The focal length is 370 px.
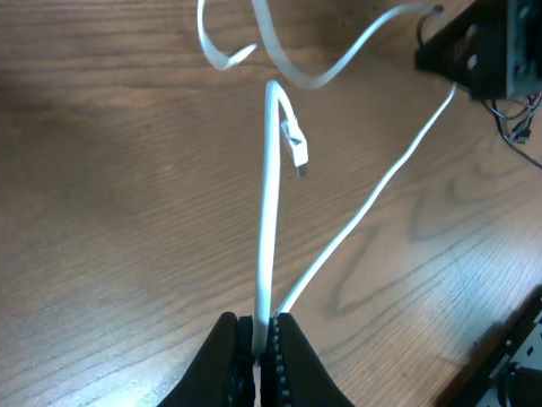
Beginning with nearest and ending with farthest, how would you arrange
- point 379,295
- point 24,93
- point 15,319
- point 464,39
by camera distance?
point 15,319, point 24,93, point 464,39, point 379,295

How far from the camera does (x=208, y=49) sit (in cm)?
32.4

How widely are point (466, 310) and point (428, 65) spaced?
0.973 ft

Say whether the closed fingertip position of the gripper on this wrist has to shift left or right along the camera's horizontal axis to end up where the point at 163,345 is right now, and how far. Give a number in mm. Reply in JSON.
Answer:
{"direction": "left", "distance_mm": 73}

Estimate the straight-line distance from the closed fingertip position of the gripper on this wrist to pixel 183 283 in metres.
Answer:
0.191

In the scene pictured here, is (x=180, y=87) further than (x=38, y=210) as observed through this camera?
Yes

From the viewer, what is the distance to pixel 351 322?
0.348 metres

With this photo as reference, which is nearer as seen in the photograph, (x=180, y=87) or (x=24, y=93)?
(x=24, y=93)

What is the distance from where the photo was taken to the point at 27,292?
0.729 ft

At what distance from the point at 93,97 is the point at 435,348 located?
1.348 feet

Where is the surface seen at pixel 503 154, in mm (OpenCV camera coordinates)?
(343, -73, 552)

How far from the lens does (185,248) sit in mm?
279

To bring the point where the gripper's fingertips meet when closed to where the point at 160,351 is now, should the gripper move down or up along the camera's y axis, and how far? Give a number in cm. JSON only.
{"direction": "down", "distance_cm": 7.1}

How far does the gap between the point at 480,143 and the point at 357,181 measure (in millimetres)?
257

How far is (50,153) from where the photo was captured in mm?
243

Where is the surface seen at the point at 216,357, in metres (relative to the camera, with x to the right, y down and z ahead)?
(-0.010, 0.029, 0.069)

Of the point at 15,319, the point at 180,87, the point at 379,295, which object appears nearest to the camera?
the point at 15,319

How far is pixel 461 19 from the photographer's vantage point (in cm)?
26.1

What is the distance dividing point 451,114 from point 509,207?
0.536ft

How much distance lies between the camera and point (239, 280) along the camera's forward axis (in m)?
0.298

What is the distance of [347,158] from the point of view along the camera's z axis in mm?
386

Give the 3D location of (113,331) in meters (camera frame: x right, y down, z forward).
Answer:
(-0.107, 0.087, 0.243)

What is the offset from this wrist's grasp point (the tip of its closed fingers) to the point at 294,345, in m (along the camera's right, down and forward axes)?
(0.009, -0.005, -0.020)

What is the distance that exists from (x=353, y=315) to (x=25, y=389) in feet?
0.871

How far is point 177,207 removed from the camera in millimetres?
282

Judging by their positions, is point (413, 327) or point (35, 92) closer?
point (35, 92)

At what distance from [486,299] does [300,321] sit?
0.928 ft
